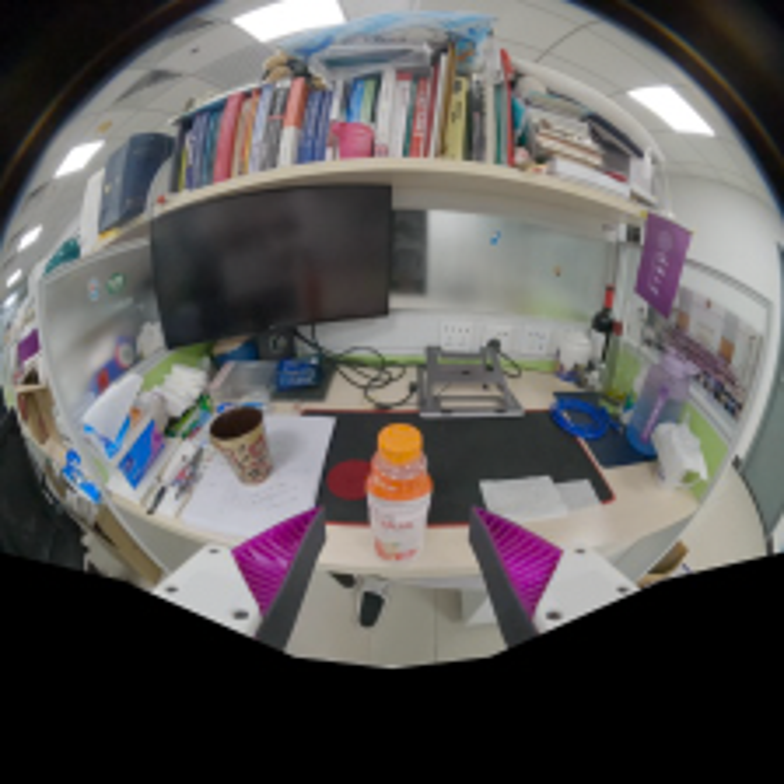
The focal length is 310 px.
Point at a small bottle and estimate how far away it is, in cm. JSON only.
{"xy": [400, 495], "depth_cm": 27.4}
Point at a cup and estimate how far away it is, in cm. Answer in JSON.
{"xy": [243, 442], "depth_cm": 39.0}
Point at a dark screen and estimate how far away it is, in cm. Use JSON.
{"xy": [274, 257], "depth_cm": 57.5}
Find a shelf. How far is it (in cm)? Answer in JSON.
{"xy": [351, 176], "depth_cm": 46.7}
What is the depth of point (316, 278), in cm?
63.1
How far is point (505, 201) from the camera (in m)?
0.631
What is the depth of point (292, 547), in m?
0.109
